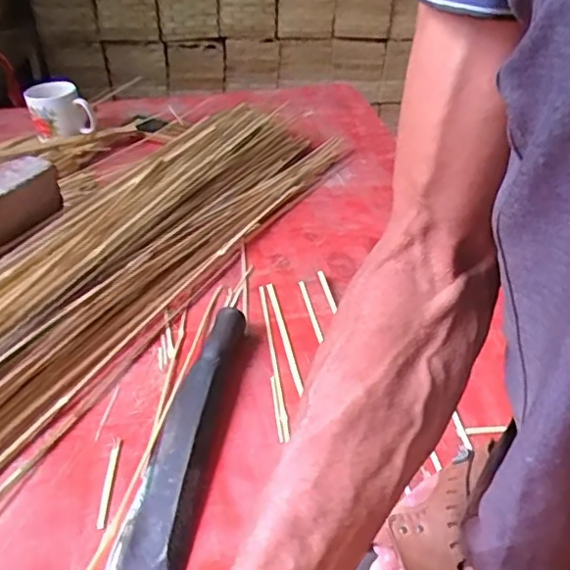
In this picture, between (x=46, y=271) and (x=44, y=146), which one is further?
(x=44, y=146)

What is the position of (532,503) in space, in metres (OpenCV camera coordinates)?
(0.110, 0.097, 0.253)

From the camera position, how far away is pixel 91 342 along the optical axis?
0.58 m

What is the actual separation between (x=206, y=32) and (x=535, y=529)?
1778 mm

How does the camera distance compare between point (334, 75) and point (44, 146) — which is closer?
point (44, 146)

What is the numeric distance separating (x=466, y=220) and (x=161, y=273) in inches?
17.41

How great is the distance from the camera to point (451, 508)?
406mm

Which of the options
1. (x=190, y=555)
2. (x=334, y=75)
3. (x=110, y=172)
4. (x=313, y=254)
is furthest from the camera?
(x=334, y=75)

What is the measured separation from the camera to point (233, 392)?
0.55 m

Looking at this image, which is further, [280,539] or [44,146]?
[44,146]

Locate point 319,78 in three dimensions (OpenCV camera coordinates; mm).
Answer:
(108, -639, 1762)

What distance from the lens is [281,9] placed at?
66.99 inches

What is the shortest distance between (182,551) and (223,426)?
4.55 inches

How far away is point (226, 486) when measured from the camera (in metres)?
0.48

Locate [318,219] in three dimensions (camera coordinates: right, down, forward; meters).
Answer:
(0.047, -0.090, 0.785)

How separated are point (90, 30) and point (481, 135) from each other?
6.171ft

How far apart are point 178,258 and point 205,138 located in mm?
234

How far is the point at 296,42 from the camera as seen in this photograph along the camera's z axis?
181.5 cm

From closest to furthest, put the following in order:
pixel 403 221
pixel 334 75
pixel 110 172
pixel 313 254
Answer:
pixel 403 221
pixel 313 254
pixel 110 172
pixel 334 75

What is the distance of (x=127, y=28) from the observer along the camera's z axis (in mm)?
1826

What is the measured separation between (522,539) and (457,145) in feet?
0.63

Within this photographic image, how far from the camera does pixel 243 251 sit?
72.8cm

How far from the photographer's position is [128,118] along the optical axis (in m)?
1.01
